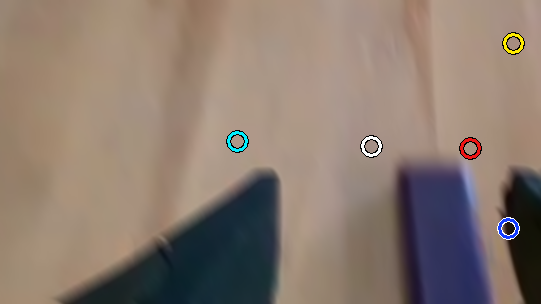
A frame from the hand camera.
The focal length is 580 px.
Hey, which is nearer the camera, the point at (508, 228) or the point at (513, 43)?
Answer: The point at (508, 228)
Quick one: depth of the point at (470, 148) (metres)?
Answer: About 0.22 m
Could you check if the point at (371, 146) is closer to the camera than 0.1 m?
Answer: No
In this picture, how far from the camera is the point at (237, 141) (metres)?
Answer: About 0.22 m
